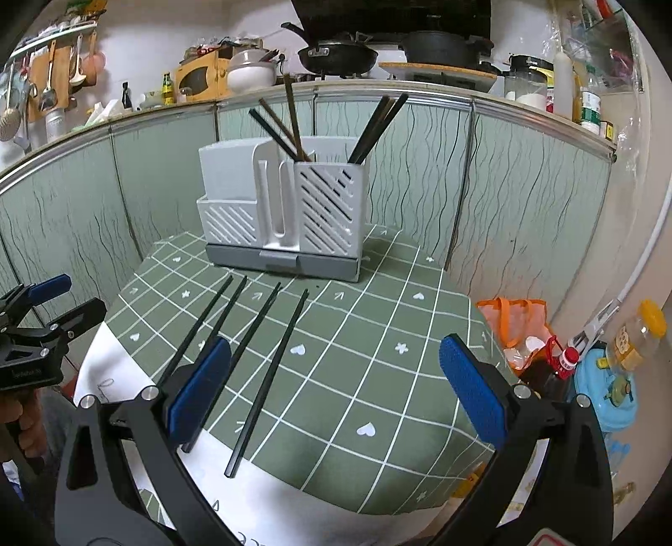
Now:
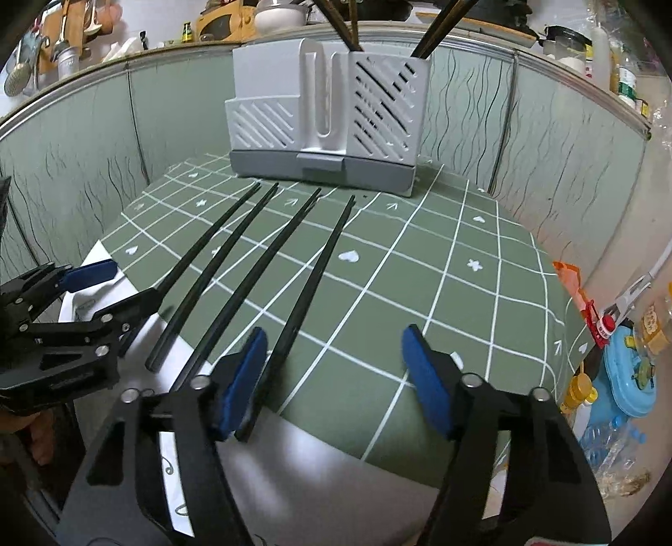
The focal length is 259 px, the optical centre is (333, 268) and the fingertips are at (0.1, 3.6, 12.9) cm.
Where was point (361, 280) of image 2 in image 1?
[305, 370]
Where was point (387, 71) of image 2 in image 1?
[328, 179]
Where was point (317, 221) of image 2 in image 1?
[276, 316]
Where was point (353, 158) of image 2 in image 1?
[305, 254]
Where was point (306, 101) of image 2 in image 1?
[263, 206]
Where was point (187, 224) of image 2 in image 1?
[177, 316]
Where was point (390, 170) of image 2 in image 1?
[337, 263]
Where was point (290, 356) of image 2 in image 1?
[256, 426]
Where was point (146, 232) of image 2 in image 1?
[144, 319]
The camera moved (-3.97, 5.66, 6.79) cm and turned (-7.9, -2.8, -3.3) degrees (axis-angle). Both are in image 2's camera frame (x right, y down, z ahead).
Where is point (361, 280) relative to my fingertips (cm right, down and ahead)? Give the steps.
Match in image 1: (305, 370)
Lens distortion: too large to triangulate
Estimated depth ≈ 18.4 cm
Right of the camera = (x − centre x) × depth ÷ focal length = (361 − 333) × 18.4 ÷ 259 = 2.0 cm
Down from the camera = (y − centre y) × depth ÷ focal length = (280 − 268) × 18.4 ÷ 259 = 0.9 cm
Offset = (right, down, depth) − fingertips = (2.0, 0.9, 18.4) − (0.1, 3.6, 12.9) = (1.9, -2.7, 5.5) cm
Is that point where the fingertips would close? no
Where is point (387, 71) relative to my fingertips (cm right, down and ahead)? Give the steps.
Match in image 1: (328, 179)
Lens distortion: too large to triangulate
Estimated depth ≈ 19.6 cm
Right of the camera ≈ 5.4 cm
Down from the camera ≈ -19.4 cm
Offset = (right, down, depth) − fingertips = (5.4, -19.4, 19.6) − (0.1, 3.6, 12.9) = (5.3, -23.0, 6.7) cm
Is that point where the fingertips would close? no
